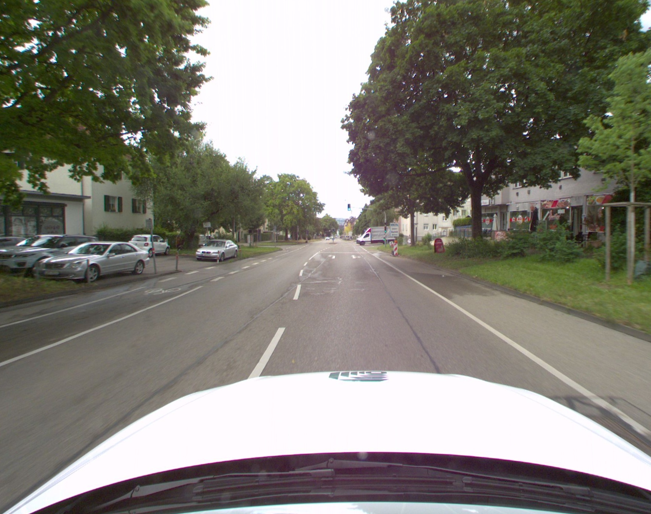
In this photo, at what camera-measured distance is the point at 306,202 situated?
70911 millimetres

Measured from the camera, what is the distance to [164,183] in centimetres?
2820

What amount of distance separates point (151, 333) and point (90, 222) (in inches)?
1098

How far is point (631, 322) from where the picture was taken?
5.31 meters

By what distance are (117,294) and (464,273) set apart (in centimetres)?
1210

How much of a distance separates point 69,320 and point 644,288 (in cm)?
1172

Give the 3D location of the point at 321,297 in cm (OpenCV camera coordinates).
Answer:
(-7, 107, 965)

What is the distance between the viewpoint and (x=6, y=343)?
6028mm

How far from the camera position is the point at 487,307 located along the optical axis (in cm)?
766

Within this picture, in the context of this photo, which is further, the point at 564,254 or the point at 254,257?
the point at 254,257

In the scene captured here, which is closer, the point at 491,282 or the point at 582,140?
the point at 582,140

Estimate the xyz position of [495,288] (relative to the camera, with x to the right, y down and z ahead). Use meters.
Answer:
(5.19, 0.94, 10.43)

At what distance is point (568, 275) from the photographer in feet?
30.7

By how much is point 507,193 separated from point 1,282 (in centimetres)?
3369

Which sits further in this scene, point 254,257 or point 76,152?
point 254,257

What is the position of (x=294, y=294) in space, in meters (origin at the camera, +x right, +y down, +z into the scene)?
(-0.85, 1.05, 10.33)

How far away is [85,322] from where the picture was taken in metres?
7.43

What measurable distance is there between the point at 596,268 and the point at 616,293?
290 centimetres

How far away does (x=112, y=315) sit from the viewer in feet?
26.5

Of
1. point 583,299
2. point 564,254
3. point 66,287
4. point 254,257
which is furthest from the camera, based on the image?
point 254,257

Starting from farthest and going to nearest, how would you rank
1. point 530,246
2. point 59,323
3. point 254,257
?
point 254,257 > point 530,246 > point 59,323

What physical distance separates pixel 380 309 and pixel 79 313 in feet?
22.0

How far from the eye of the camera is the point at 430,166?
22457 mm
